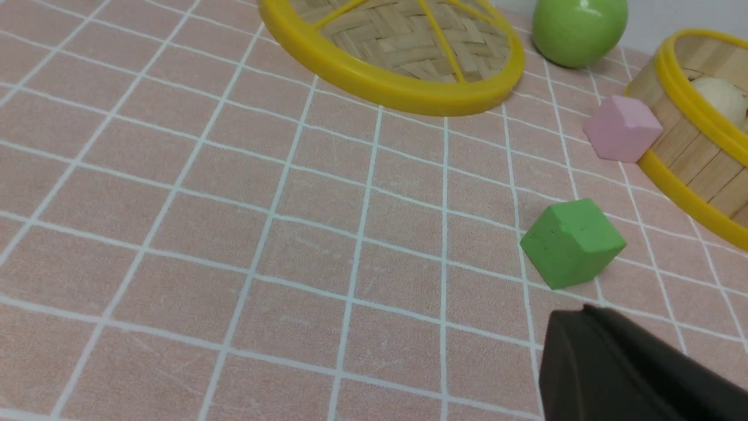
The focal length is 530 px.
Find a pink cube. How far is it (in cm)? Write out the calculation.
Location: (622, 128)
Endpoints: (597, 155), (644, 104)
Apparent size = sqrt((644 - 597)^2 + (155 - 104)^2) = 69 px
Actual size: about 5.2 cm
Distance from the camera = focal length * actual size / apparent size = 530 * 5.2 / 69 = 39.9 cm
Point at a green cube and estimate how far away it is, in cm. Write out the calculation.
Location: (571, 242)
Endpoints: (536, 270), (604, 215)
Apparent size = sqrt((604 - 536)^2 + (270 - 215)^2) = 87 px
Actual size: about 4.7 cm
Distance from the camera = focal length * actual size / apparent size = 530 * 4.7 / 87 = 28.6 cm
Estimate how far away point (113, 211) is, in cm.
23.2
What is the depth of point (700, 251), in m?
0.359
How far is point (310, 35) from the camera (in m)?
0.341
